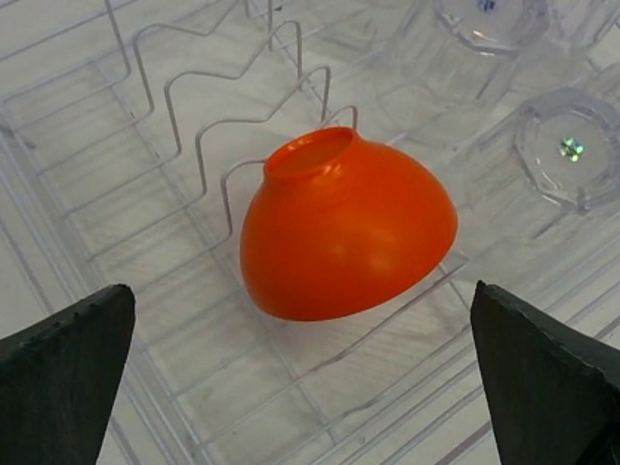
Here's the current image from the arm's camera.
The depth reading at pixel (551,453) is 10.1 cm.
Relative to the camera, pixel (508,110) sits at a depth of 40.6 cm.
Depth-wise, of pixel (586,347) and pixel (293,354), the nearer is pixel (586,347).
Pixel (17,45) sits 37.3 cm from the camera.
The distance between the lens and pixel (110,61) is 37.8 cm.
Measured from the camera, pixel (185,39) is 38.9 cm away.
